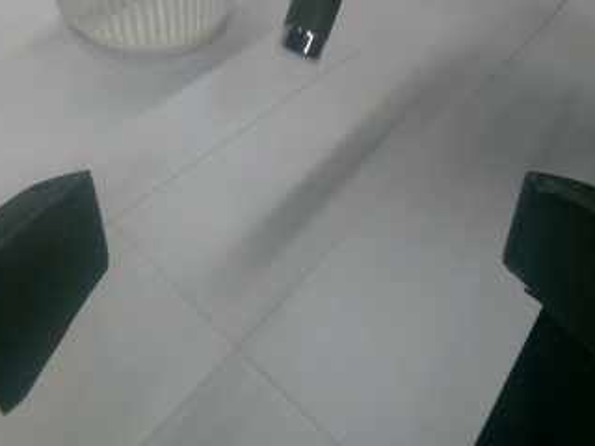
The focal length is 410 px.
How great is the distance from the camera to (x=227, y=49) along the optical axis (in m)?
0.29

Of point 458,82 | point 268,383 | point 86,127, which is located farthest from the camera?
point 458,82

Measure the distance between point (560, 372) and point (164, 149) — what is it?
0.25 meters

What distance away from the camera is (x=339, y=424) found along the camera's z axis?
179 mm

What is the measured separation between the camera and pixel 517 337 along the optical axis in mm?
219

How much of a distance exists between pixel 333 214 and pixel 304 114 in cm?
8.0

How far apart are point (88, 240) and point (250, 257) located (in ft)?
0.44

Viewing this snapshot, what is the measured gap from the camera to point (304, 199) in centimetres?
23.7

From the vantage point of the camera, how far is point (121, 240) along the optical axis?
201mm

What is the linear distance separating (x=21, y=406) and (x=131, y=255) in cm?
7.7

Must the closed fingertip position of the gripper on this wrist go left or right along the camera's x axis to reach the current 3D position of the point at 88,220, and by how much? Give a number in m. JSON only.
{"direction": "left", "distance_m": 0.042}

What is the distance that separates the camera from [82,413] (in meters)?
0.16

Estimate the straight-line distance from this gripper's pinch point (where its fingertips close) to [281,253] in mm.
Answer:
110

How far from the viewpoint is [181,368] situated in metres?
0.18

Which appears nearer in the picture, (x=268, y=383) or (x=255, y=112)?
(x=268, y=383)

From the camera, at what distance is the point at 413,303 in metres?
0.22

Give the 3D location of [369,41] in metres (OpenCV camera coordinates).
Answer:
(0.058, -0.147, 0.330)

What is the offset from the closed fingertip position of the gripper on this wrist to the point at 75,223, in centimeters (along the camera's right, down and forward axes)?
(-4.2, 0.5, -3.3)

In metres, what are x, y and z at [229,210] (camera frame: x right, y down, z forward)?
(-0.038, -0.007, 0.223)

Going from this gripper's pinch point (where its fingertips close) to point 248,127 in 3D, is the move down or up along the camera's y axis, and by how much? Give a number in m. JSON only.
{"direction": "up", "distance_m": 0.057}

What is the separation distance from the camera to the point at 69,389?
0.16 meters

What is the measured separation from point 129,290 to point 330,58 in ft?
0.74

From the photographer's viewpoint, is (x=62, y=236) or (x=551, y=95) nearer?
(x=62, y=236)

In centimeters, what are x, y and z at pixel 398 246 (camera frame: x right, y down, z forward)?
(5.7, 1.3, 23.4)

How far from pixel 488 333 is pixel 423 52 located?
9.17 inches

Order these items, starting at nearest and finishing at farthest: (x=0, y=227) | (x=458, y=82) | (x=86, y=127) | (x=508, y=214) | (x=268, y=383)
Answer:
(x=0, y=227), (x=268, y=383), (x=86, y=127), (x=508, y=214), (x=458, y=82)

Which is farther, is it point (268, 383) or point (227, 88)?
point (227, 88)
